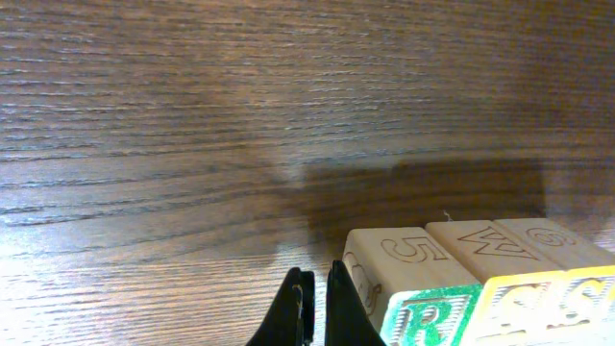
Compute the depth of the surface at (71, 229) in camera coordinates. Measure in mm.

That's 83 mm.

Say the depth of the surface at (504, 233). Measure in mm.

Its depth is about 112 mm.

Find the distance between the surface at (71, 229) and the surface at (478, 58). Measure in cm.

It comes to 12.7 cm.

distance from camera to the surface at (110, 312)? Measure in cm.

Somewhere near 9.6 cm.

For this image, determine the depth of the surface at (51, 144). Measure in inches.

Around 2.9 in.

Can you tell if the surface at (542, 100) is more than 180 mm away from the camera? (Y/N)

N

